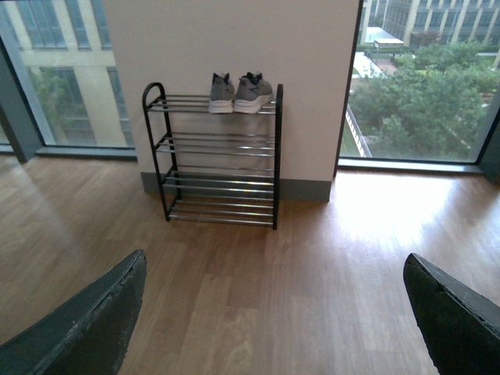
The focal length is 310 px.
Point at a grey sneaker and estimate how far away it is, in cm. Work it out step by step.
Position in the image: (254, 93)
Endpoints: (252, 113), (257, 74)
Size in the image = √((257 − 252)² + (113 − 74)²) = 39 px
Actual size ≈ 13.2 cm
Distance from the camera = focal length × actual size / size in the image = 310 × 13.2 / 39 = 104.9 cm
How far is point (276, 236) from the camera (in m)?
1.237
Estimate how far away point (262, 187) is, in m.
1.328
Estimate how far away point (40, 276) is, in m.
1.089
